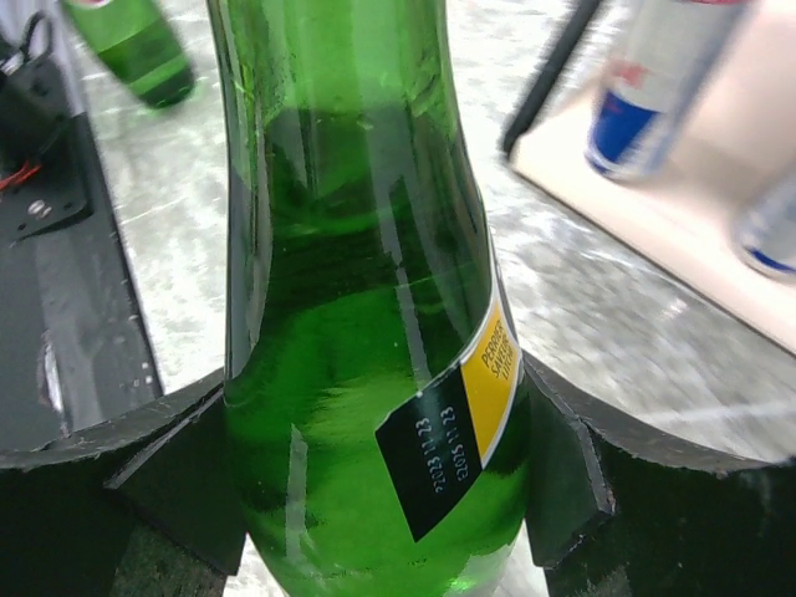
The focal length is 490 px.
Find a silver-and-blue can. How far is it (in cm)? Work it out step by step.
Position in the image: (667, 52)
Edges: (613, 51), (695, 97)
Size in the image = sqrt((695 - 613)^2 + (97 - 51)^2) = 94 px
True size ≈ 4.9 cm
Depth = focal length * true size / size in the image = 490 * 4.9 / 94 = 25.5 cm
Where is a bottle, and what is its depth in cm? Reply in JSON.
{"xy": [377, 388], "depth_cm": 6.9}
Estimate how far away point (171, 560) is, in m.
0.083
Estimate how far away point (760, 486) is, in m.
0.043
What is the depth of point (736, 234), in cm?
29.2
